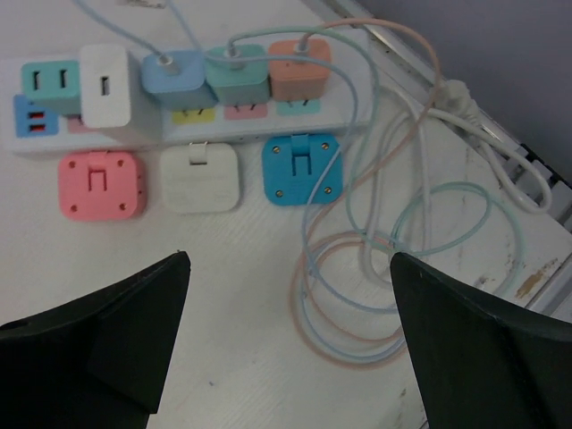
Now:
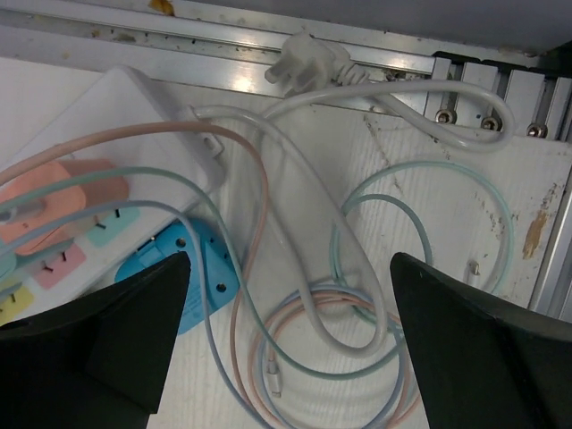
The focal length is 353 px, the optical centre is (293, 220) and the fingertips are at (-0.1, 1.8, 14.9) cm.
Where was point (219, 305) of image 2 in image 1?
[318, 201]
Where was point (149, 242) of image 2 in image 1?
[304, 134]
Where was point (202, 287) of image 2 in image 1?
[318, 182]
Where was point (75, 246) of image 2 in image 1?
[265, 105]
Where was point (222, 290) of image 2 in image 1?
[327, 192]
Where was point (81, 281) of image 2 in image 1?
[251, 128]
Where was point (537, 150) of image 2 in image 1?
[556, 231]
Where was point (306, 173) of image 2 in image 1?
[419, 156]
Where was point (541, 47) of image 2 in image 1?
out of view
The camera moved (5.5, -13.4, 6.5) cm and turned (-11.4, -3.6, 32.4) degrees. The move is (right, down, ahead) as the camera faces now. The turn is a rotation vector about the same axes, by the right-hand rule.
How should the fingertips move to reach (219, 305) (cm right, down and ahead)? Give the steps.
In image 1: (318, 201)
Lens distortion: small
Corrected for the turn = (318, 201) rotated by (11.4, 3.6, -32.4) degrees = (306, 115)
Shift in y = 115 - 305 = -190 px
Pixels from centre = 115 - 220 = -105 px
Depth = (focal length * move down - pixels from centre * move ahead) / shift = (353 * (-13.4) - (-105) * 6.5) / (-190) = (-4730.2 - (-682.5)) / (-190) = -4047.7 / (-190) = 21.3 cm
Right of the camera = (x - centre x) * depth / focal length = (219 - 293) * 21.3 / 353 = -4.5 cm
Down from the camera = (y - centre y) * depth / focal length = (305 - 220) * 21.3 / 353 = 5.1 cm
From the fingertips = (right, down, depth) - fingertips = (-4.5, 5.1, 21.3) - (-0.1, 1.8, 14.9) = (-4.4, 3.3, 6.4) cm
Would closing now pinch that exact spot? no
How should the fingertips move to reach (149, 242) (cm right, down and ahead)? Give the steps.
In image 1: (304, 134)
Lens distortion: small
Corrected for the turn = (304, 134) rotated by (11.4, 3.6, -32.4) degrees = (255, 61)
Shift in y = 61 - 242 = -181 px
Pixels from centre = 61 - 220 = -159 px
Depth = (focal length * move down - pixels from centre * move ahead) / shift = (353 * (-13.4) - (-159) * 6.5) / (-181) = (-4730.2 - (-1033.5)) / (-181) = -3696.7 / (-181) = 20.4 cm
Right of the camera = (x - centre x) * depth / focal length = (149 - 293) * 20.4 / 353 = -8.3 cm
Down from the camera = (y - centre y) * depth / focal length = (242 - 220) * 20.4 / 353 = 1.3 cm
From the fingertips = (right, down, depth) - fingertips = (-8.3, 1.3, 20.4) - (-0.1, 1.8, 14.9) = (-8.2, -0.5, 5.5) cm
Would closing now pinch that exact spot? no
